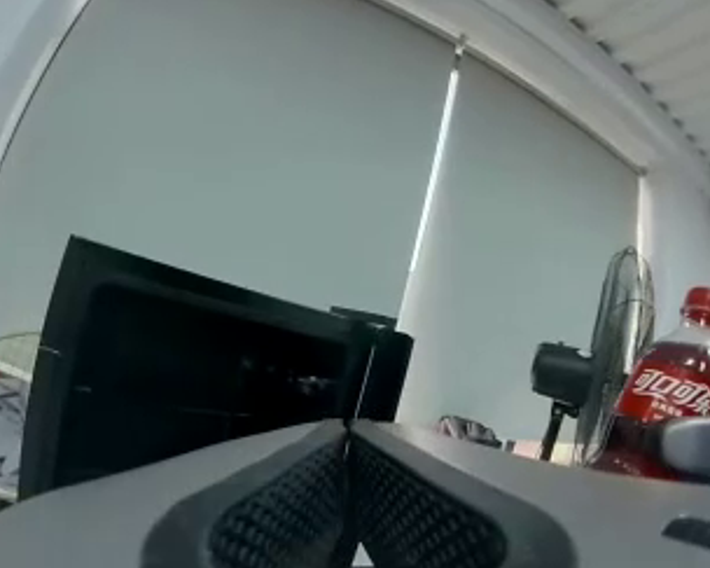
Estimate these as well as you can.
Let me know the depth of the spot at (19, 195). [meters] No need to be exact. Close to 0.98 m.
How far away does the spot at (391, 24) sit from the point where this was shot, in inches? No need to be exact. 58 in.
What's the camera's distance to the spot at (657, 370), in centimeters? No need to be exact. 16 cm or so.
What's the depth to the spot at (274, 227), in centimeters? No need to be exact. 132 cm.
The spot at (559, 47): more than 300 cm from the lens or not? No
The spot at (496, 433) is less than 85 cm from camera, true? No
